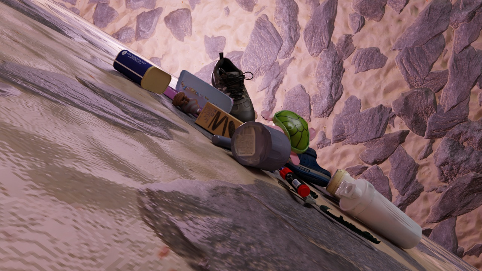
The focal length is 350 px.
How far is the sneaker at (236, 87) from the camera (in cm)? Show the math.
Opposite edges: (219, 52), (254, 120)
Actual size across the line of sight: about 21.3 cm
Size in pixels = sqrt((254 - 219)^2 + (120 - 52)^2) = 76 px
Distance from the camera = focal length * actual size / size in pixels = 350 * 21.3 / 76 = 98.1 cm
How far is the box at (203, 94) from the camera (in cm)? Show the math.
Opposite edges: (177, 80), (230, 111)
Actual size across the line of sight: about 16.7 cm
Size in pixels = sqrt((230 - 177)^2 + (111 - 80)^2) = 61 px
Distance from the camera = focal length * actual size / size in pixels = 350 * 16.7 / 61 = 95.8 cm
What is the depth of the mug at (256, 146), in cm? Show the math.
Opposite edges: (213, 136), (283, 166)
Actual size across the line of sight: about 14.2 cm
Size in pixels = sqrt((283 - 213)^2 + (166 - 136)^2) = 76 px
Distance from the camera = focal length * actual size / size in pixels = 350 * 14.2 / 76 = 65.4 cm
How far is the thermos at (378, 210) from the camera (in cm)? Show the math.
Opposite edges: (339, 186), (421, 238)
Actual size across the line of sight: about 24.0 cm
Size in pixels = sqrt((421 - 339)^2 + (238 - 186)^2) = 97 px
Distance from the camera = focal length * actual size / size in pixels = 350 * 24.0 / 97 = 86.6 cm
